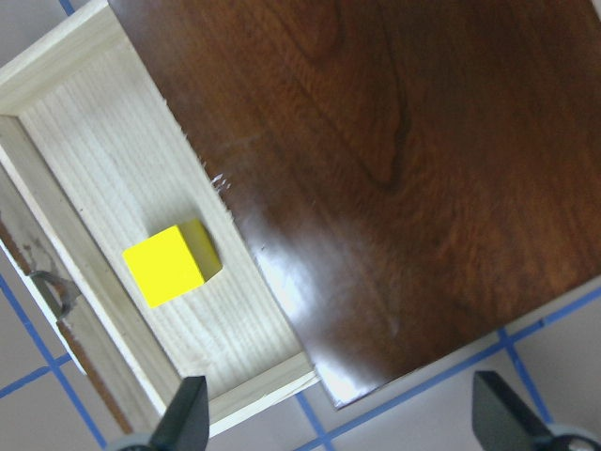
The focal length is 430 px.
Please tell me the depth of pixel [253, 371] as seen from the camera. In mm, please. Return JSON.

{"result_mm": 402}

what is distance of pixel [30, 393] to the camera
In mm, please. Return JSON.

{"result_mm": 518}

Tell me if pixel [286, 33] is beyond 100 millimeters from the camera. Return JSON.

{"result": true}

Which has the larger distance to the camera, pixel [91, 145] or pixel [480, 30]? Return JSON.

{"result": "pixel [91, 145]"}

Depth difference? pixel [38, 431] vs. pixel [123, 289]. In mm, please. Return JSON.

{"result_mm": 129}

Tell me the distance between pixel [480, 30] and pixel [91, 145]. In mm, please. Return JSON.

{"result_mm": 322}

